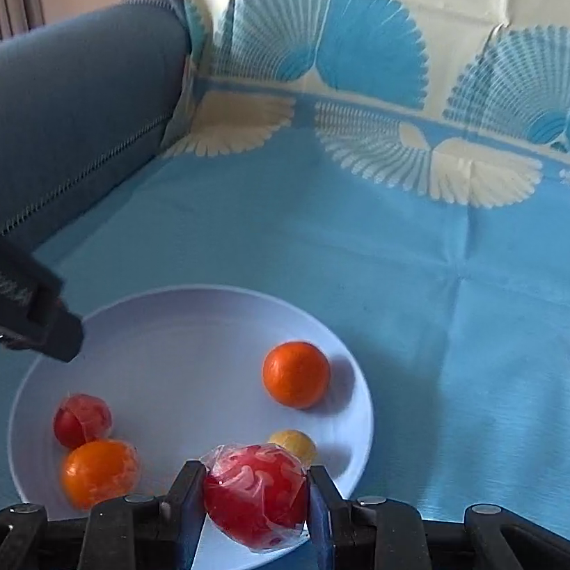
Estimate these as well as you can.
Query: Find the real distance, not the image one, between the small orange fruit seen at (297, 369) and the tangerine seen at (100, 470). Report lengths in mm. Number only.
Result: 116
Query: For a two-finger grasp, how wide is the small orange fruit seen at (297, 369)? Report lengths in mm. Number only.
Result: 37
